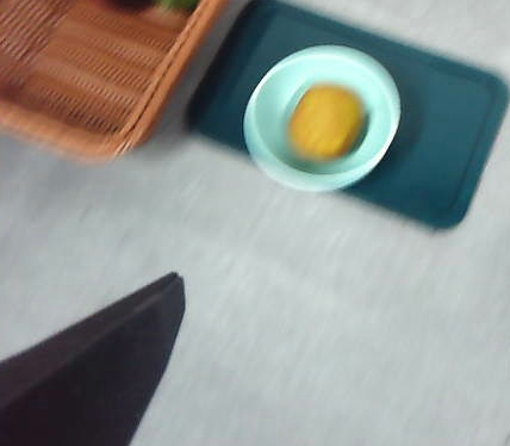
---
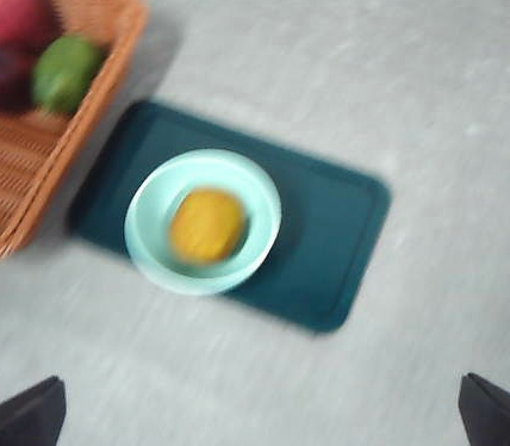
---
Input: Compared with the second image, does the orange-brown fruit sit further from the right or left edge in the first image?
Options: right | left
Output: left
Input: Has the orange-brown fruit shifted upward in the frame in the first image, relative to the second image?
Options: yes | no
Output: yes
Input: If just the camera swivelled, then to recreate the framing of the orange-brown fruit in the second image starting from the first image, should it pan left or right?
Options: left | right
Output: right
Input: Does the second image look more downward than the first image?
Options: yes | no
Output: no
